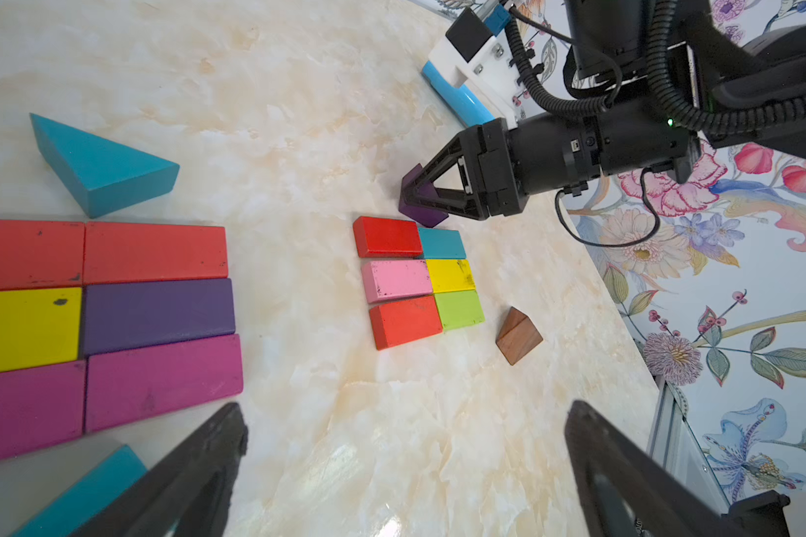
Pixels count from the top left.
how much do i slide the jaws over and up or down so they're lined up on the teal triangular wedge at (112,175)
[A] left by 0.14 metres; up by 0.04 metres
[B] right by 0.14 metres; up by 0.04 metres
[C] left by 0.14 metres; down by 0.04 metres
[D] right by 0.14 metres; down by 0.04 metres
A
The gripper must shift which way to line up with the yellow square brick at (449,273), left or right?
[A] right
[B] left
A
Looking down the gripper's axis, how far ahead of the tips is the dark purple brick at (135,314)?
[A] 0.09 metres
[B] 0.06 metres
B
Relative to where the hand is now, is the dark purple brick at (135,314) left or right?
[A] right
[B] left
B
